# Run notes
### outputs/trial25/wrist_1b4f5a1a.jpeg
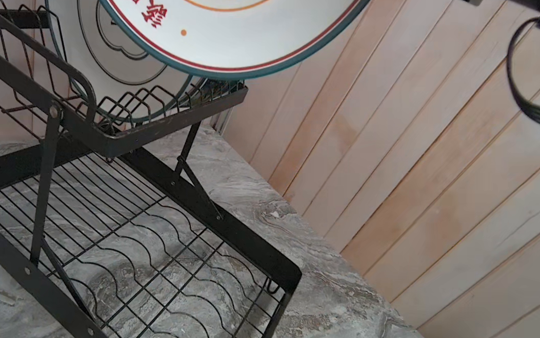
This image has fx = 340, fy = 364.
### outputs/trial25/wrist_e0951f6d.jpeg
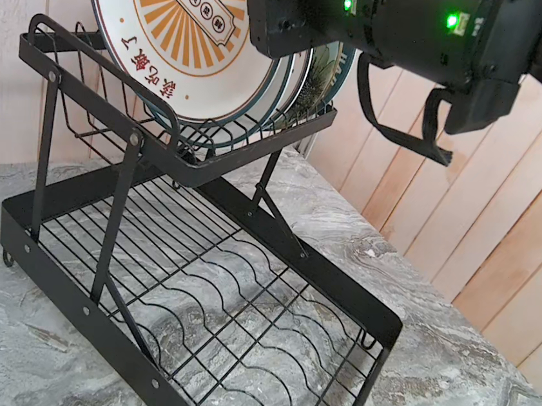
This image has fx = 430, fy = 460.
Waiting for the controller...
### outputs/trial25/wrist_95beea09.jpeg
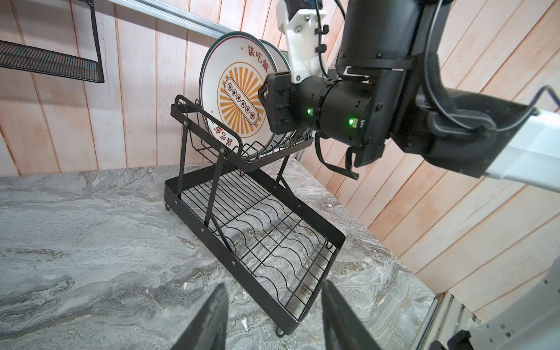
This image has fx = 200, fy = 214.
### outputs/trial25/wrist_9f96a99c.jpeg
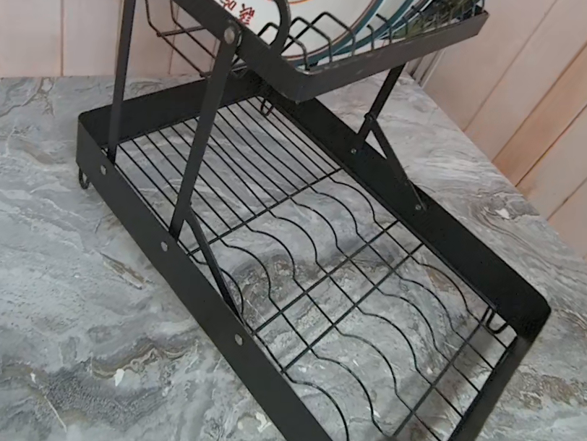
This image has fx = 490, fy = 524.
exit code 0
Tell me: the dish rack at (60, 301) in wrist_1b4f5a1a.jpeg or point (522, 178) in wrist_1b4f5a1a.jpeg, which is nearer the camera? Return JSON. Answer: {"result": "dish rack at (60, 301) in wrist_1b4f5a1a.jpeg"}
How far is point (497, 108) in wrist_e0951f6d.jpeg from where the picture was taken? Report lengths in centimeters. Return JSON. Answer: {"result_cm": 18.3}
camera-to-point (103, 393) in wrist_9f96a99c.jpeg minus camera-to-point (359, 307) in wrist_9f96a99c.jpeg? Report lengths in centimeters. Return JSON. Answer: {"result_cm": -11.9}
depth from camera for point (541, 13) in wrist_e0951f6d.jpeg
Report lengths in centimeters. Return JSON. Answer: {"result_cm": 16.7}
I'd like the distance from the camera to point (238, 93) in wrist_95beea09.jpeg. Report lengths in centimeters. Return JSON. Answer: {"result_cm": 37.2}
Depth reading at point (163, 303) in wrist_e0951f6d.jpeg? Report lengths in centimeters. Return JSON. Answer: {"result_cm": 52.3}
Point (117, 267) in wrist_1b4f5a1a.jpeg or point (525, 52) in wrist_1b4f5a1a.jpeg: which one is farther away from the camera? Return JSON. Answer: {"result": "point (525, 52) in wrist_1b4f5a1a.jpeg"}
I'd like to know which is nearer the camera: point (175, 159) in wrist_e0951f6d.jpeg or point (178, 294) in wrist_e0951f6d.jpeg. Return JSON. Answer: {"result": "point (175, 159) in wrist_e0951f6d.jpeg"}
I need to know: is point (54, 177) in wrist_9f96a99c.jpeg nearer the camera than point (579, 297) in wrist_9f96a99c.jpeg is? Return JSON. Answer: {"result": true}
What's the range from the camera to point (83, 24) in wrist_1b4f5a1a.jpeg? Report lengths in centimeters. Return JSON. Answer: {"result_cm": 31.7}
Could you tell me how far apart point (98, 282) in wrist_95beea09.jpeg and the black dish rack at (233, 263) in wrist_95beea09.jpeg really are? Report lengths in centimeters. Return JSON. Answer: {"result_cm": 22.8}
